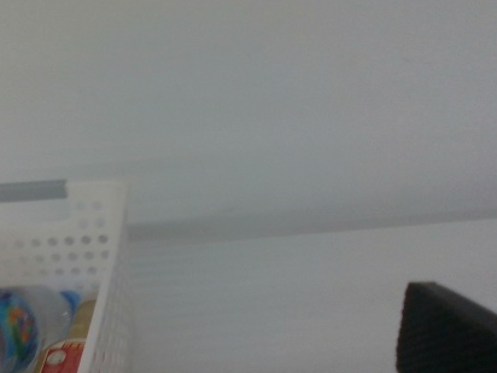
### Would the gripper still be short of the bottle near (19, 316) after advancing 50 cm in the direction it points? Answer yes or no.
no

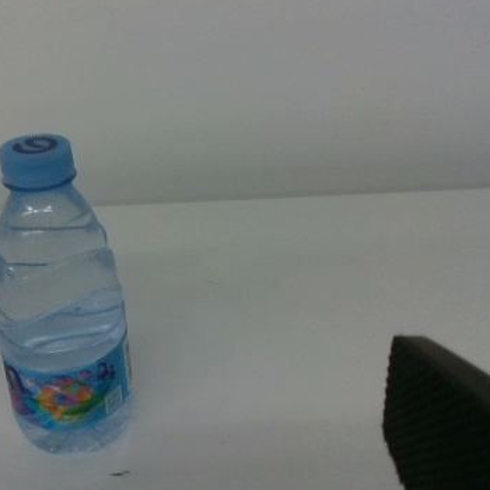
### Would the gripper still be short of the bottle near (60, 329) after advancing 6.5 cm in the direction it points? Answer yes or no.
yes

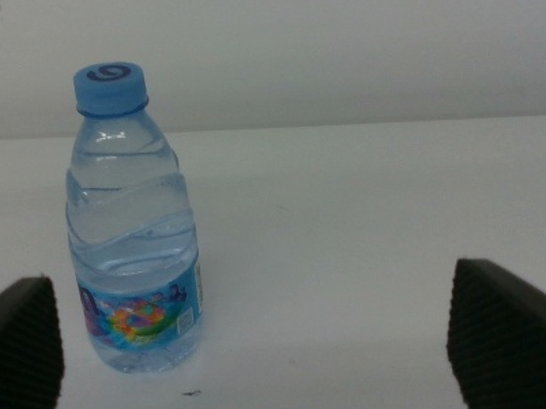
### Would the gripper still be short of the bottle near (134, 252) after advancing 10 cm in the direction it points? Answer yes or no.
yes

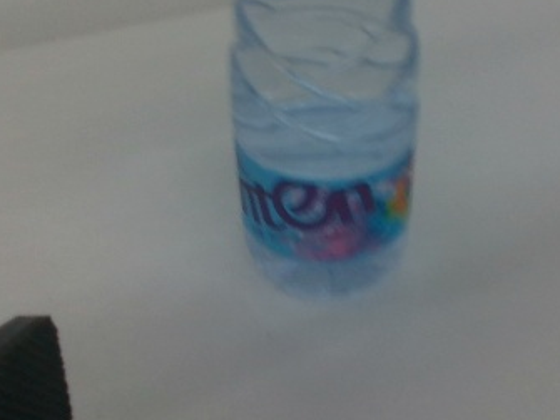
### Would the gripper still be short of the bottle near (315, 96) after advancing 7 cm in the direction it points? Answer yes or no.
yes

